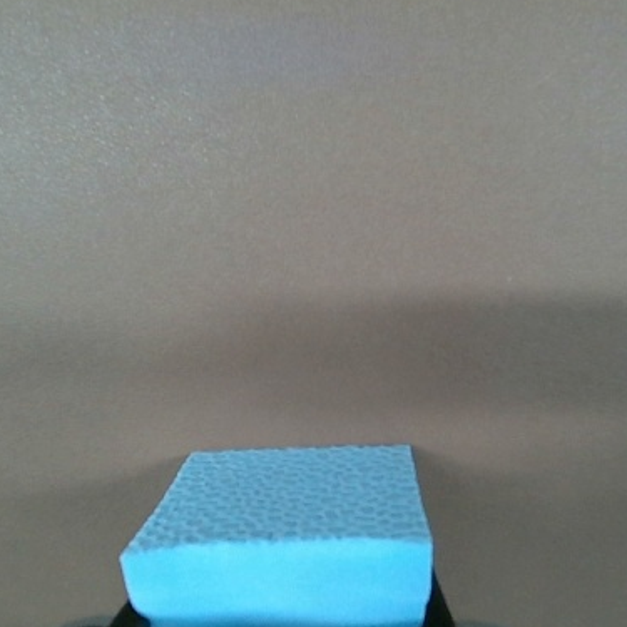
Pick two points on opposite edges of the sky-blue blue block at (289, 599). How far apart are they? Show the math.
Real size ≈ 5.4 cm
Edge pixels: (133, 603), (428, 596)
Size in the image = sqrt((428 - 133)^2 + (603 - 596)^2) = 295 px
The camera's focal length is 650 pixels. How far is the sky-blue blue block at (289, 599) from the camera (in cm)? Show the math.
Depth = focal length * real size / size in the image = 650 * 5.4 / 295 = 11.9 cm
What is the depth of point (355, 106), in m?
0.16
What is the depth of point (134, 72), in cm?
15.6
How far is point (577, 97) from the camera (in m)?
0.16
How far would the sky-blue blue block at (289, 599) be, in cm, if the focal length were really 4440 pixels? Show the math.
Depth = focal length * real size / size in the image = 4440 * 5.4 / 295 = 81.3 cm
